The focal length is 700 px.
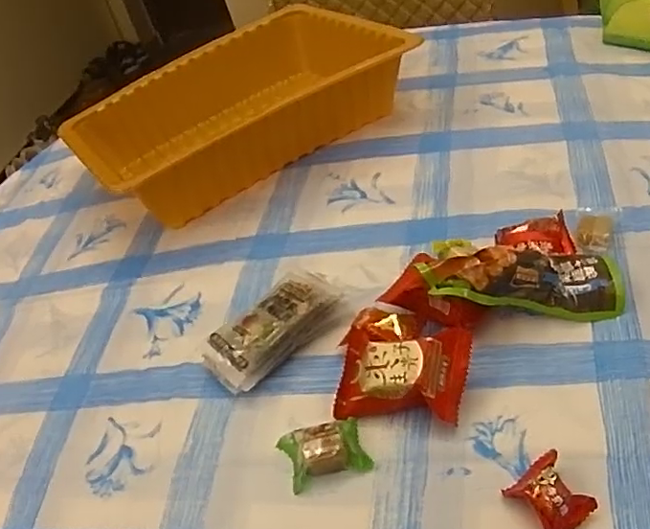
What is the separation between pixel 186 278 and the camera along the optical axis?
0.50 meters

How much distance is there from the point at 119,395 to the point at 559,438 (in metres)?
0.26

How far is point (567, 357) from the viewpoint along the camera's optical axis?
357 mm

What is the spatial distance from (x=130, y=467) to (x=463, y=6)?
1148mm

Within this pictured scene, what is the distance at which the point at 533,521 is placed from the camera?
290 millimetres

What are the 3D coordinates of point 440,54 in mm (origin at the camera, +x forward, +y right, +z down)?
(690, 110, -214)

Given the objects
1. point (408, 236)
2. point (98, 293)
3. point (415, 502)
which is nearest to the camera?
point (415, 502)

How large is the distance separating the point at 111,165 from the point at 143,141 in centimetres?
3.9

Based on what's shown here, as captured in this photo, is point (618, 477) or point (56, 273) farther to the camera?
point (56, 273)

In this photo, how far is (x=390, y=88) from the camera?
1.927 feet

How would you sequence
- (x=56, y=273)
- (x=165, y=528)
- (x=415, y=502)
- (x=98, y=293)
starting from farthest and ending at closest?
(x=56, y=273) > (x=98, y=293) > (x=165, y=528) > (x=415, y=502)

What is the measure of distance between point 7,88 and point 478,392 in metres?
2.70

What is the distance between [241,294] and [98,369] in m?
0.11

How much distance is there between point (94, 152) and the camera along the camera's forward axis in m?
0.61

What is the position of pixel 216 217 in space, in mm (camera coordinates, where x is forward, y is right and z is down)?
(552, -83, -38)

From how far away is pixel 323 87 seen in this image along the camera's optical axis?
53.4 centimetres

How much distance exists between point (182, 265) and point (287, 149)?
129 mm

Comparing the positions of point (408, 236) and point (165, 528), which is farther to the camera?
point (408, 236)

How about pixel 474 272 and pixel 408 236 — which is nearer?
pixel 474 272

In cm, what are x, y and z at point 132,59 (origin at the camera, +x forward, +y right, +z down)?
(313.2, -87.1, -96.9)

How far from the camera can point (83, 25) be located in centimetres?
302.2

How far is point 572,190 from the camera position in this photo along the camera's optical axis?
0.47 m

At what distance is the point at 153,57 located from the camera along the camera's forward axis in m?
3.27
